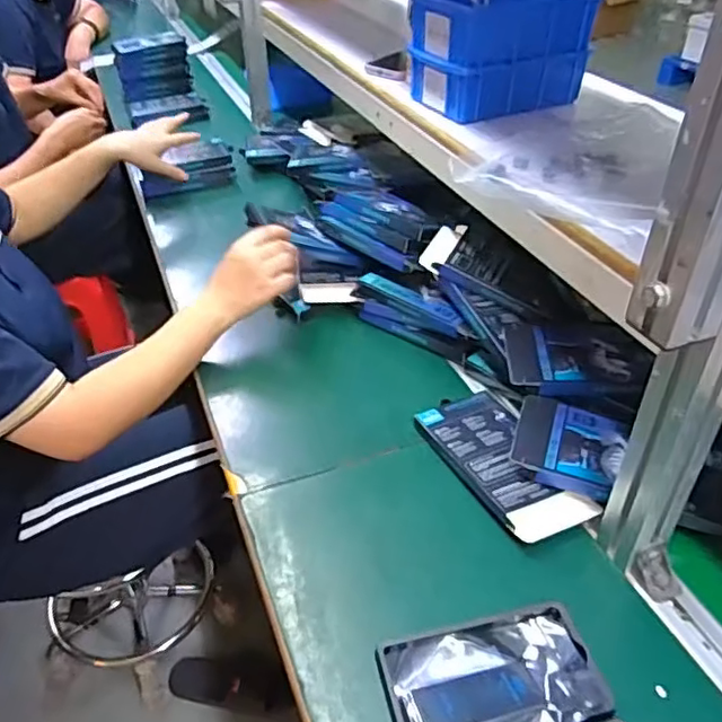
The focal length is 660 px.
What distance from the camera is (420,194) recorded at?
94.9 centimetres

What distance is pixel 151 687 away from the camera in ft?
3.680

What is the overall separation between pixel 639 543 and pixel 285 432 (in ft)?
1.192

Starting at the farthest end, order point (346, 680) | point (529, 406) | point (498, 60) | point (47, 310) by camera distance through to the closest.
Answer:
point (47, 310) → point (498, 60) → point (529, 406) → point (346, 680)

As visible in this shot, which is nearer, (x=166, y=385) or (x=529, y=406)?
(x=529, y=406)

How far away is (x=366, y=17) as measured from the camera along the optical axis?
5.012ft

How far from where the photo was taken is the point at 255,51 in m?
1.351

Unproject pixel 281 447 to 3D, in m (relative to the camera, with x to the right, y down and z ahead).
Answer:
(-0.087, 0.095, 0.699)

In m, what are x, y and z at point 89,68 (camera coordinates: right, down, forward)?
(-0.755, -0.802, 1.838)

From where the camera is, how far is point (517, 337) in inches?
28.34

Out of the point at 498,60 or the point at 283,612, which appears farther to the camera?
the point at 498,60

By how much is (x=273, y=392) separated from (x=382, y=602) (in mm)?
310

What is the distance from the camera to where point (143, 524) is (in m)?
0.916

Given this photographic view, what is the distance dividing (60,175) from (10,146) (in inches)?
13.37

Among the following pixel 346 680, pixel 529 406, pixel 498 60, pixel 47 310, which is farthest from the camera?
pixel 47 310

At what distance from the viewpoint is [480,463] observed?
2.128 feet

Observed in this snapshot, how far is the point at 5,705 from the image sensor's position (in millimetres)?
1195

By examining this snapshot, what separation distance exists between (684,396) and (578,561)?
7.64 inches

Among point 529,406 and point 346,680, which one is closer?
point 346,680

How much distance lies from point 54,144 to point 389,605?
3.945 ft

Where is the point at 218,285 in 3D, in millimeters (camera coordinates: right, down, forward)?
(-172, -87, 784)

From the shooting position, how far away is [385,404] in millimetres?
737

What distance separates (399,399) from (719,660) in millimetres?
380
